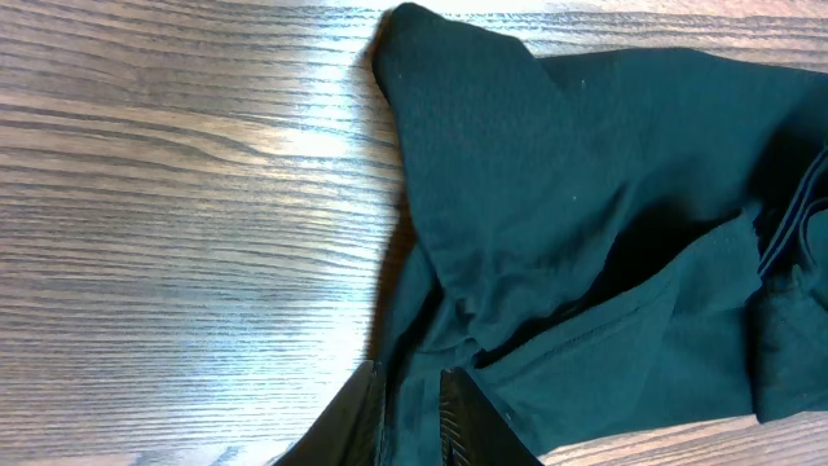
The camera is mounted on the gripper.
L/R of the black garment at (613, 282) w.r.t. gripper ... right
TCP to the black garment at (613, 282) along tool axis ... 11.6 cm
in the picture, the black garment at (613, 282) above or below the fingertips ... above
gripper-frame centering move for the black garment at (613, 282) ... right by 10.5 cm, down by 4.7 cm
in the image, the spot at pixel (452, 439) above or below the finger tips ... below
